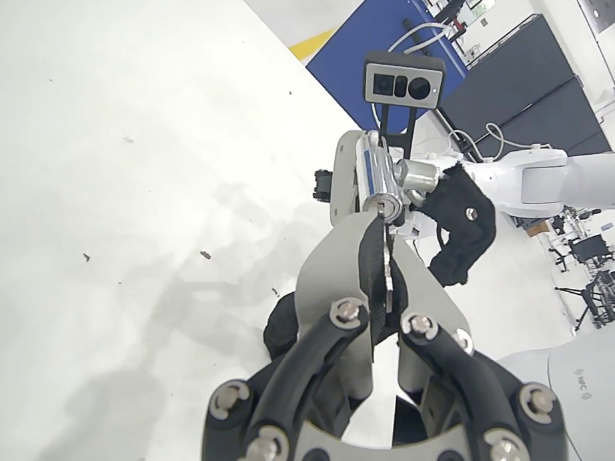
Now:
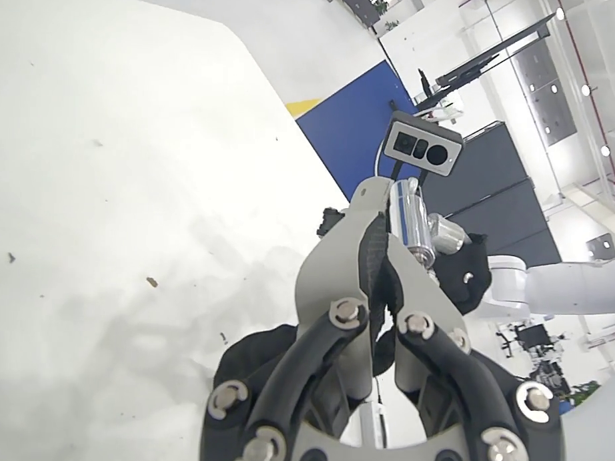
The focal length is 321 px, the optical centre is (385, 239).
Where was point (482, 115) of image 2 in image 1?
[517, 9]
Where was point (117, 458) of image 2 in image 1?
[198, 399]
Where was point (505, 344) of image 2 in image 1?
[560, 259]
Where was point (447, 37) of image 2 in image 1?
out of view
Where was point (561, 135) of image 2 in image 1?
[612, 17]
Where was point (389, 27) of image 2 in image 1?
out of view
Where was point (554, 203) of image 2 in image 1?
[608, 100]
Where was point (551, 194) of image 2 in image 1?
[605, 90]
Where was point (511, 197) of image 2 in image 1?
[557, 101]
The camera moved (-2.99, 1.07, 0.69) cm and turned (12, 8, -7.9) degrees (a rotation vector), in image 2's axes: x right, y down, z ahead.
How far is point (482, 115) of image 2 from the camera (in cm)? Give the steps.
In image 1: (517, 9)
Lens distortion: too large to triangulate
Estimated depth ≈ 605.2 cm
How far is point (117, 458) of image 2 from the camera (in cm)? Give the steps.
In image 1: (198, 399)
Lens distortion: too large to triangulate
Estimated depth ≈ 18.7 cm
